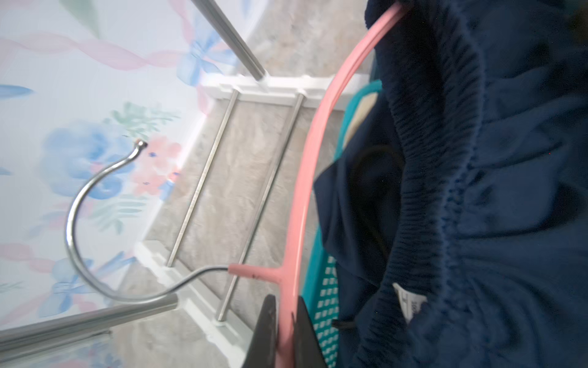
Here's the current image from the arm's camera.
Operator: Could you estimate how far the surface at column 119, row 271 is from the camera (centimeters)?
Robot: Looks like 52.3cm.
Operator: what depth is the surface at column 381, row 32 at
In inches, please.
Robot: It's 3.9in away.
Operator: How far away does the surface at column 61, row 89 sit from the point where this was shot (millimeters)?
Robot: 335mm.
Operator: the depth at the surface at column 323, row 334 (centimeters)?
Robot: Its depth is about 21.3cm.
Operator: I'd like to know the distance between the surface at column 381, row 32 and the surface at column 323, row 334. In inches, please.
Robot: Estimated: 9.5in.
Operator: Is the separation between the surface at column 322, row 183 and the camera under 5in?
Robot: No.
